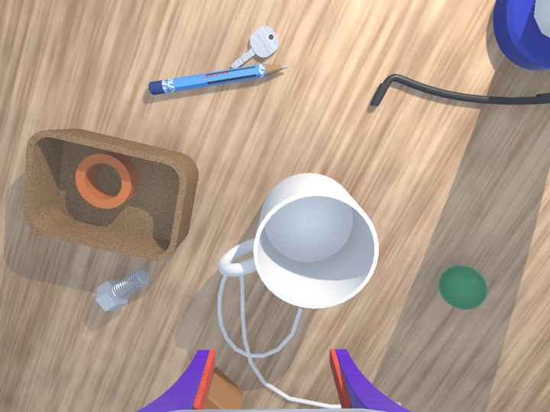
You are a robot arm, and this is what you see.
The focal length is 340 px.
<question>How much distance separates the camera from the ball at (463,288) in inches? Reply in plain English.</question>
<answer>It's 11.6 inches away.</answer>
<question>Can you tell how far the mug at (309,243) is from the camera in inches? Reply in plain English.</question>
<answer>12.7 inches.</answer>
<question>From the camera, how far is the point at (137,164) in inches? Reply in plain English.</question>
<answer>Close to 12.2 inches.</answer>
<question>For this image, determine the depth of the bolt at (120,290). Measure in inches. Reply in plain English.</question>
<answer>It's about 12.7 inches away.</answer>
